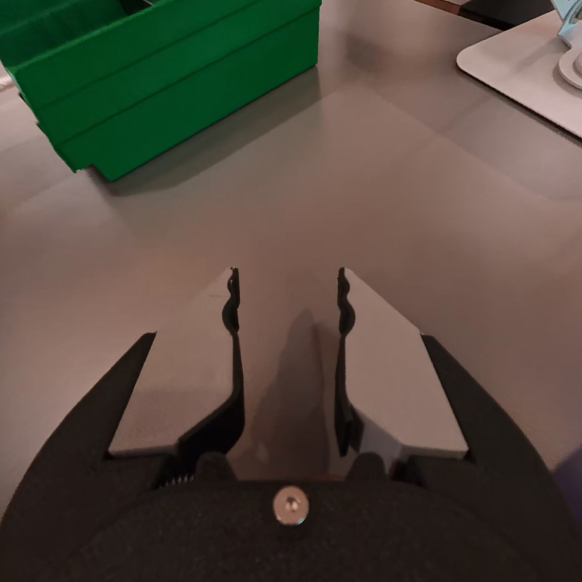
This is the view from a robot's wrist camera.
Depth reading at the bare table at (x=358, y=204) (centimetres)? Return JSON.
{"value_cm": 24.2}
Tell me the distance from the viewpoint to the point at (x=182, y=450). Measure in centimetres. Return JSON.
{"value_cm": 6.1}
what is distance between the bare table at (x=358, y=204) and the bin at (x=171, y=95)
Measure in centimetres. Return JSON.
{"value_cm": 19.5}
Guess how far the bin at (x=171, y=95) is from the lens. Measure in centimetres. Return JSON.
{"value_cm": 27.4}
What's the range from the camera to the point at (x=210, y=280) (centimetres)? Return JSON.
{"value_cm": 22.5}
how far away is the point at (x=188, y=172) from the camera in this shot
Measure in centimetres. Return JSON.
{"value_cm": 29.0}
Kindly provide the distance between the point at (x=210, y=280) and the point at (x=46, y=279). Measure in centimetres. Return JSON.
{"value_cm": 14.3}
